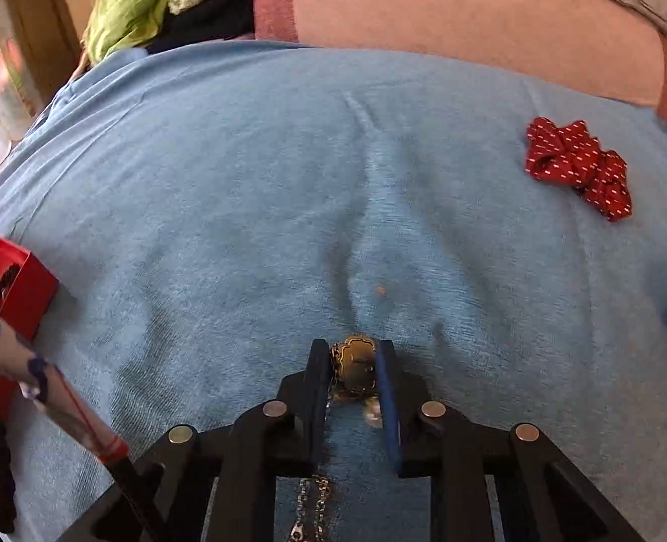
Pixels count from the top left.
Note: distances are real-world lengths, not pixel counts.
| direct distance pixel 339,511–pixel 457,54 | 0.499 meters |
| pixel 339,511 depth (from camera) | 0.088 meters |
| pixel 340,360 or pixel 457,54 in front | pixel 340,360 |
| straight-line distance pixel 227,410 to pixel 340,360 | 0.053 meters |
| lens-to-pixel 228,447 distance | 0.063 meters |
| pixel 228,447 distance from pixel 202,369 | 0.071 meters |
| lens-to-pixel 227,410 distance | 0.114 meters |
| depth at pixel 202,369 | 0.125 meters |
